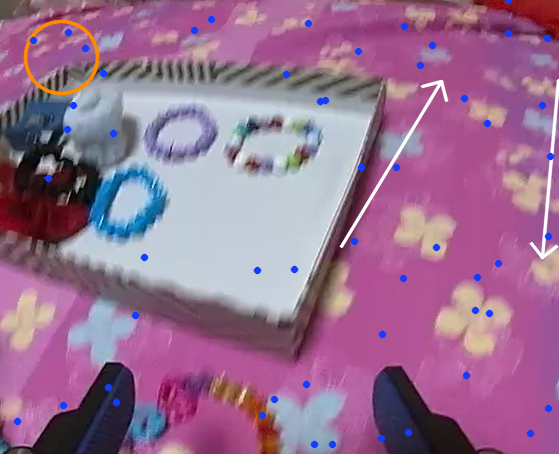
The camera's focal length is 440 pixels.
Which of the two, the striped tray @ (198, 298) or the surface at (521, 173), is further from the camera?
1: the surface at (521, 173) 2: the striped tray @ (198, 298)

1

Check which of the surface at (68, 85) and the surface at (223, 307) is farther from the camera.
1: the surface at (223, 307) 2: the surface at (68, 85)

2

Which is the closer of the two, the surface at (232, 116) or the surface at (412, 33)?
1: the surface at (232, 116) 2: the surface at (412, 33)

1

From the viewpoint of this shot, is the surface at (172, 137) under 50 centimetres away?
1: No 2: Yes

2

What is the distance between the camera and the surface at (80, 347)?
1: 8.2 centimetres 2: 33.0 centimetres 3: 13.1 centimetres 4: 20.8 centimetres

4

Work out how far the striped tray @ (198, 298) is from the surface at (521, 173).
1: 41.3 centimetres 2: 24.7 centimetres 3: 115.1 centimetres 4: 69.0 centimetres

2

